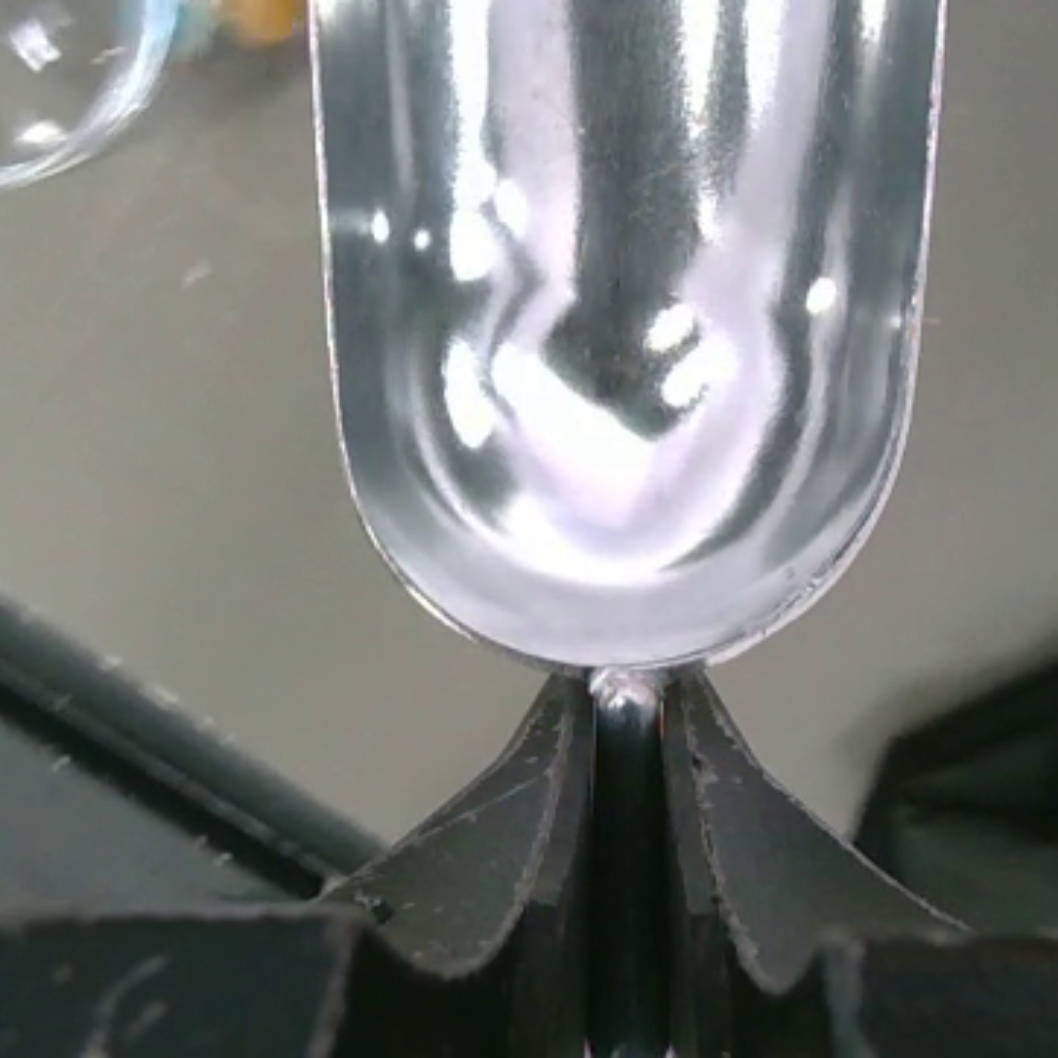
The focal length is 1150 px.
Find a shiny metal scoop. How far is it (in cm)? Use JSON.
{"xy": [629, 56], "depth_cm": 11.7}
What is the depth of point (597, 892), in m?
0.079
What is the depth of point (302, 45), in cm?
27.3
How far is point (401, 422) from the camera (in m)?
0.123
